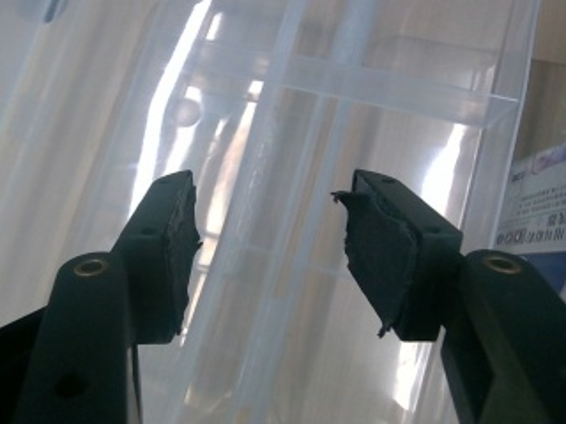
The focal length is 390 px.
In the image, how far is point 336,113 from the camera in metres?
0.30

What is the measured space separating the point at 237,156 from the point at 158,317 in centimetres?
22.6

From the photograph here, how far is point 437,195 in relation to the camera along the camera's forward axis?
0.29 metres

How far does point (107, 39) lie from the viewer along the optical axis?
12.59 inches

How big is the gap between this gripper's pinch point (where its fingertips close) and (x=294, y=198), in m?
0.18

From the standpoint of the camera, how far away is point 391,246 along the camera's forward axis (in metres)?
0.09

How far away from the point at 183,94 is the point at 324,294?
0.19 meters

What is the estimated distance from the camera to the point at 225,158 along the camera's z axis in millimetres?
299

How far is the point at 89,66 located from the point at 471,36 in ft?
1.02

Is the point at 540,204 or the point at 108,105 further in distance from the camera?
the point at 108,105

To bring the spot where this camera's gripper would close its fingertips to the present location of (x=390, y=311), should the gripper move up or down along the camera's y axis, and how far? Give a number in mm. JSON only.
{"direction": "down", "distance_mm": 28}

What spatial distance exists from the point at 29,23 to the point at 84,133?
124 mm

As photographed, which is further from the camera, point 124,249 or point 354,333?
point 354,333

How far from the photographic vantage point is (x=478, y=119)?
0.29 m

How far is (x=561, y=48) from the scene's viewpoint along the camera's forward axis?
298mm

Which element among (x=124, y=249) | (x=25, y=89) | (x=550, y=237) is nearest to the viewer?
(x=124, y=249)

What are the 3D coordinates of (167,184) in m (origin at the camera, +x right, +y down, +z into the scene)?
(-0.033, -0.008, 0.105)

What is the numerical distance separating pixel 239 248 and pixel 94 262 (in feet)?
0.70

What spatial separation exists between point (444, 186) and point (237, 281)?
0.17 metres

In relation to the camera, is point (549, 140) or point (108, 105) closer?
point (549, 140)

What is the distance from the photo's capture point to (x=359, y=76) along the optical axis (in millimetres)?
303

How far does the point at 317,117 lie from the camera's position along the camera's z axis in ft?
0.98

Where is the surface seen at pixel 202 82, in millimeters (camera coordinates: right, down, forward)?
(-66, -106, 309)

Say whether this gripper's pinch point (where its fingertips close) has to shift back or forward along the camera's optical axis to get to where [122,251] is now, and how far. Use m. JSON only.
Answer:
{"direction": "back", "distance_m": 0.030}

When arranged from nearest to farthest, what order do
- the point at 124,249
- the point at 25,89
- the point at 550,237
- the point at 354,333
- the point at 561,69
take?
the point at 124,249, the point at 550,237, the point at 354,333, the point at 561,69, the point at 25,89

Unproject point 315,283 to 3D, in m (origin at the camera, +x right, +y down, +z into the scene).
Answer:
(0.023, 0.052, 0.281)

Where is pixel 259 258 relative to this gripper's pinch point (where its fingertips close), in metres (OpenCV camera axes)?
(-0.013, 0.039, 0.178)
